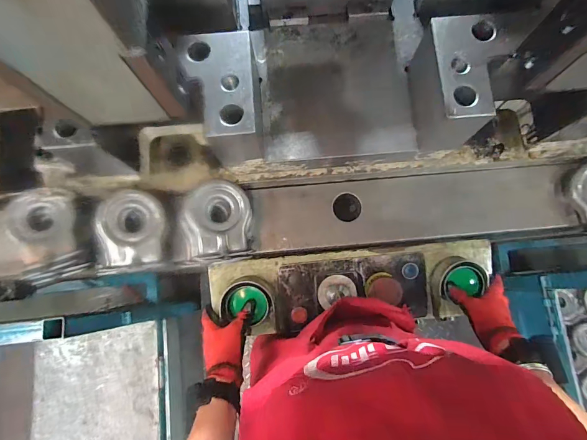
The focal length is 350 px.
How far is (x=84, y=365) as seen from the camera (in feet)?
3.133

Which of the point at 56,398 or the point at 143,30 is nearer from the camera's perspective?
the point at 143,30

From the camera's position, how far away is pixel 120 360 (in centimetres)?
95.5

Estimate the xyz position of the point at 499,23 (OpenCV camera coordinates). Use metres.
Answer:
(0.298, -0.283, 0.488)

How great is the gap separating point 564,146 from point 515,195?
4.52 inches

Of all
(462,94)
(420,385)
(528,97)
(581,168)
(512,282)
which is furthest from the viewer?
(512,282)

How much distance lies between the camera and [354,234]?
607mm

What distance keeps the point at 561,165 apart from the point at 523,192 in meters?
0.074

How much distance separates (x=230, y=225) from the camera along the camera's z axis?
21.26 inches

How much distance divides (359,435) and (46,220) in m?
0.558

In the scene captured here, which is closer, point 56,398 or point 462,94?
point 462,94

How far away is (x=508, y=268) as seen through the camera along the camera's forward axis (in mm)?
978

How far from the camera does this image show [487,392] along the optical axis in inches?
9.82

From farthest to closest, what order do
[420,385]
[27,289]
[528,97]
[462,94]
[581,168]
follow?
[27,289]
[581,168]
[528,97]
[462,94]
[420,385]

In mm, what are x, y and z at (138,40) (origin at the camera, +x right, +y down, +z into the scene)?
(-113, -131, 258)

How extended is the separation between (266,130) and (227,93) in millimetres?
106

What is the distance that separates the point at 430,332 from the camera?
0.758 metres

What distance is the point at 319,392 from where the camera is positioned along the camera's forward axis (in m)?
0.268

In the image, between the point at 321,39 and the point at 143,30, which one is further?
the point at 321,39

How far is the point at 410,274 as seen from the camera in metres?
0.594

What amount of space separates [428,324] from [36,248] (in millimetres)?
750

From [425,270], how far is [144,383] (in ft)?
2.592

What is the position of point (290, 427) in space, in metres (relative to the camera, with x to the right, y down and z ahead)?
(-0.001, 0.146, 0.244)
